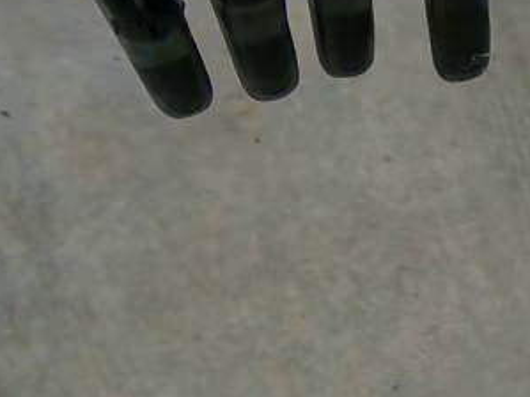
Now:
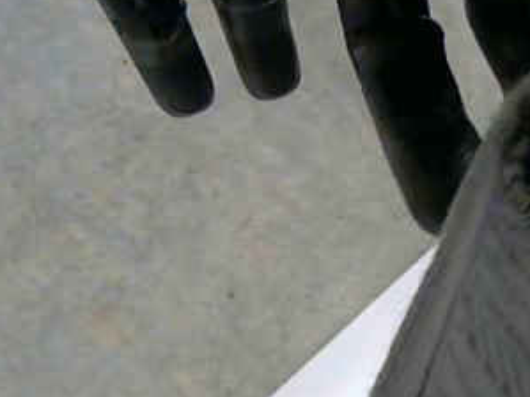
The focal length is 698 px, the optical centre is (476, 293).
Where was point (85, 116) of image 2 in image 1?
[337, 195]
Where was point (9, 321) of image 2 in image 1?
[211, 347]
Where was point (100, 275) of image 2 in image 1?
[295, 333]
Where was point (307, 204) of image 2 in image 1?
[492, 330]
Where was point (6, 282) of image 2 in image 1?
[221, 313]
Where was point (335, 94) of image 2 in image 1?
out of view
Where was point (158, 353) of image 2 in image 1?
out of view
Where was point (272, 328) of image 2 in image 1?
out of view
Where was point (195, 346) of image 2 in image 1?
out of view
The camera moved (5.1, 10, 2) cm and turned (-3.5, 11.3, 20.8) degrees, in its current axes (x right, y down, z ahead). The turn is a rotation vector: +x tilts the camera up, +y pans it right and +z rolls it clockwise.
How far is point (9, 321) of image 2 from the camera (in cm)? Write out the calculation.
Match in image 1: (211, 347)
Lens distortion: too large to triangulate
Estimated depth ≈ 60.0 cm
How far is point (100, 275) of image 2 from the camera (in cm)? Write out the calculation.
Match in image 1: (295, 333)
Lens distortion: small
Without the rotation = (295, 333) rotated by (3.5, -11.3, -20.8) degrees = (163, 384)
Shift in y = 384 − 275 = 109 px
Pixels from centre = 384 − 293 = 91 px
Depth = (focal length × move down − pixels from centre × move ahead) ÷ shift = (698 × 10 − 91 × 2) ÷ 109 = (6980 − 182) ÷ 109 = 6798 ÷ 109 = 62.4 cm
